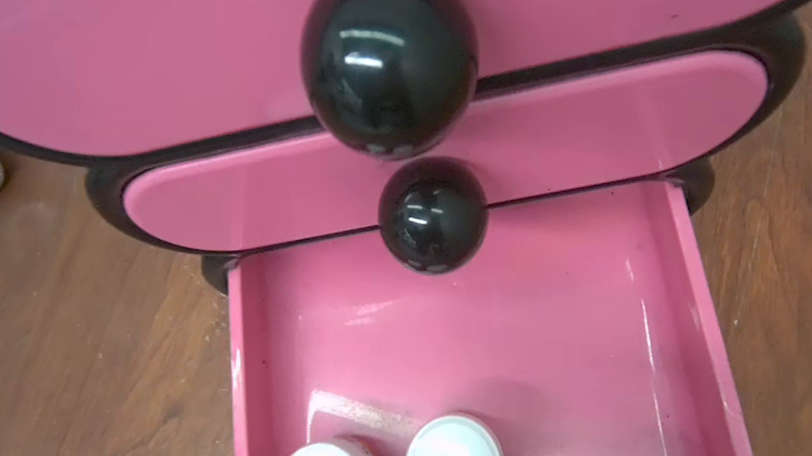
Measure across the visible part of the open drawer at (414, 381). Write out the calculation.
Real span ≈ 17.1 cm
Edge pixels: (233, 401), (724, 349)
Apparent span = √((724 − 233)² + (401 − 349)²) = 494 px
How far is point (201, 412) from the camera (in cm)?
23.5
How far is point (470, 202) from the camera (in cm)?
13.1
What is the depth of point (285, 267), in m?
0.223
